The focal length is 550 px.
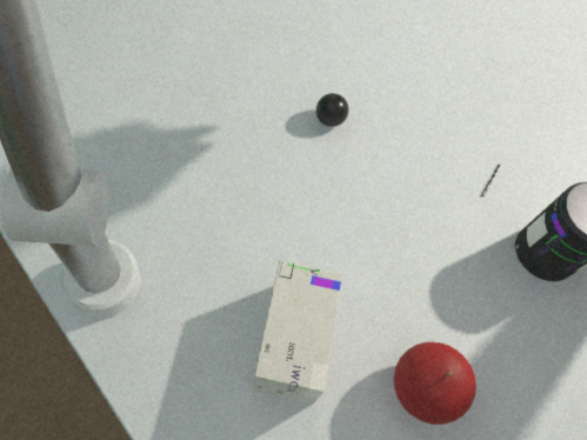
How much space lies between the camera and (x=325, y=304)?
1.739ft

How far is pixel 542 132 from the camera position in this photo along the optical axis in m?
0.748

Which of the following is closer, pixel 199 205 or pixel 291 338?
pixel 291 338

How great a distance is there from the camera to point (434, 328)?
60.9cm

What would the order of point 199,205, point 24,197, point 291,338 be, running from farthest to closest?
point 199,205, point 291,338, point 24,197

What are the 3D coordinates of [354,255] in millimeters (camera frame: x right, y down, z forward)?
(71, 42, 638)

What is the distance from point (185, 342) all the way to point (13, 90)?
0.330m

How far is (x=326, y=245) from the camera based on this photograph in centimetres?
64.1

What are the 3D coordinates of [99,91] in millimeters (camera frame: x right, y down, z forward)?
(-254, -168, 706)

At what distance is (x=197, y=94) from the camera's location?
2.359 feet

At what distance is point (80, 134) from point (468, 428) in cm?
55.7

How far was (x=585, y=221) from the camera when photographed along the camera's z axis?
1.836 ft

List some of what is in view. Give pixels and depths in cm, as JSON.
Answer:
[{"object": "box", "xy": [298, 333], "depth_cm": 51.4}, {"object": "ball", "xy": [332, 110], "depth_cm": 68.2}, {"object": "can", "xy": [573, 231], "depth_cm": 55.8}]

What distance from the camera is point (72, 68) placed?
28.27 inches

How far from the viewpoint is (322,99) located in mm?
689

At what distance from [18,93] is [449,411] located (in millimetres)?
442

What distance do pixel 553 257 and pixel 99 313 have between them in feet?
1.595
